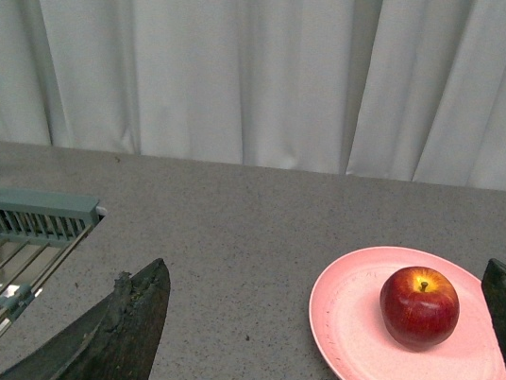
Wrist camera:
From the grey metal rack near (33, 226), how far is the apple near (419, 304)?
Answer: 60.6 centimeters
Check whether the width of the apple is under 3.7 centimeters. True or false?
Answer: false
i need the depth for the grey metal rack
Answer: 61.7 centimeters
